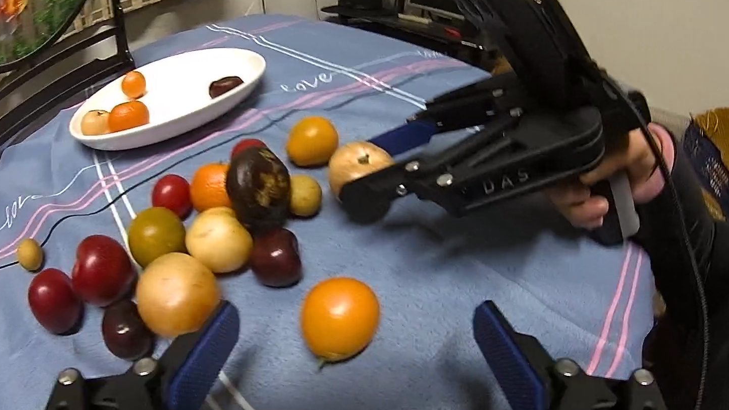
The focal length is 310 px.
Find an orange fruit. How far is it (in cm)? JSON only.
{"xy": [339, 318], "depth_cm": 12.4}
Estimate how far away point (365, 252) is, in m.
0.18
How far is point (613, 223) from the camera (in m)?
0.17
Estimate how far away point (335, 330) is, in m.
0.12
